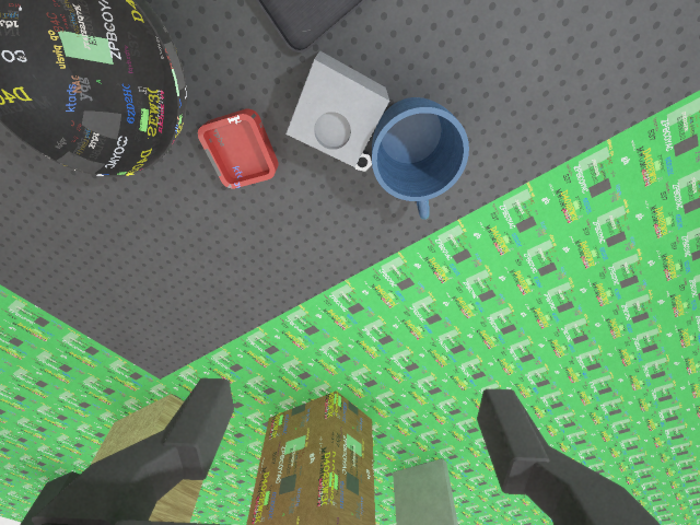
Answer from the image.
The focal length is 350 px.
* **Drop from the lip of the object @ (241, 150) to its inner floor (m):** 0.014
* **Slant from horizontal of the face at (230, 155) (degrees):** 0
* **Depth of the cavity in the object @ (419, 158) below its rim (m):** 0.069
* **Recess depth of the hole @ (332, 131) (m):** 0.008
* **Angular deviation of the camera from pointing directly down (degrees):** 37
